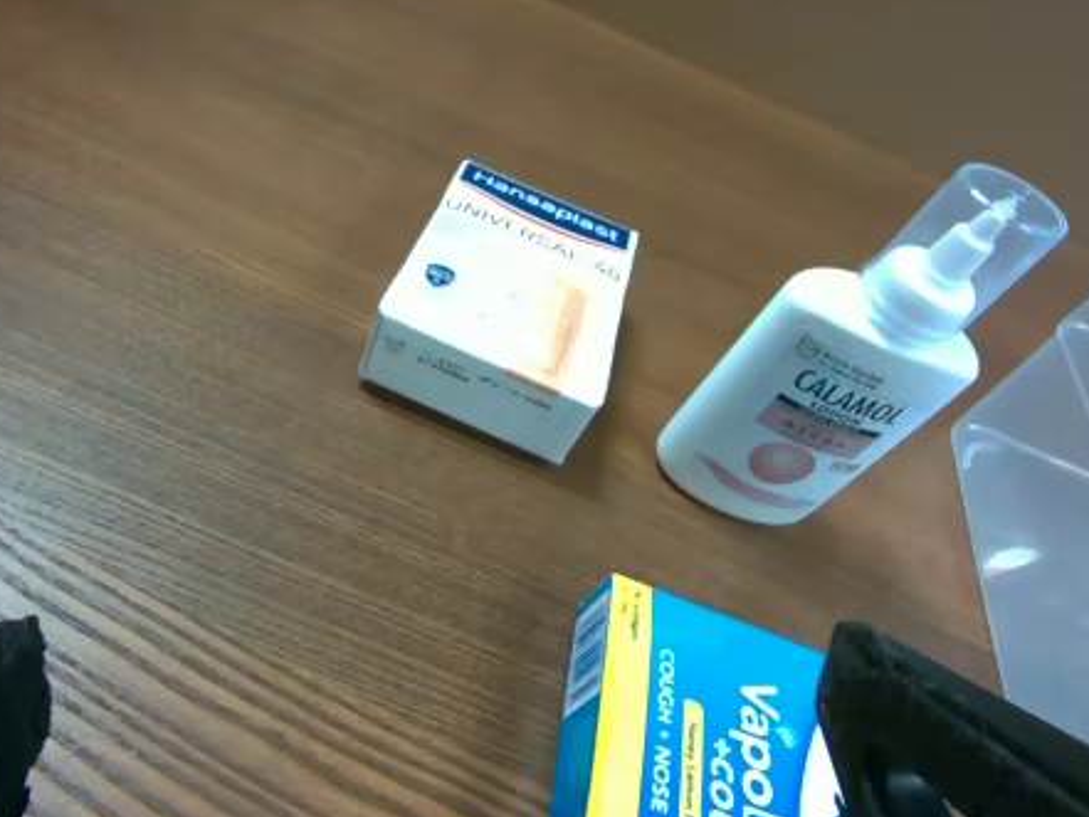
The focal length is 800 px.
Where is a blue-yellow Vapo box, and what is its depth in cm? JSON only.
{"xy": [697, 721], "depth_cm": 20.7}
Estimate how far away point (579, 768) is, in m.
0.202
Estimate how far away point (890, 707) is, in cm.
8.1
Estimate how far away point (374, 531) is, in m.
0.252
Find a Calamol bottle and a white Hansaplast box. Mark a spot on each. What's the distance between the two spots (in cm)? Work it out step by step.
Calamol bottle: pixel (828, 371), depth ≈ 23.9 cm
White Hansaplast box: pixel (507, 307), depth ≈ 27.8 cm
Gap across the image ≈ 9.5 cm
Depth gap = 27.8 − 23.9 = 3.9 cm
Distance = √(gap across the image² + depth gap²) = √(9.5² + 3.9²) = 10.3 cm
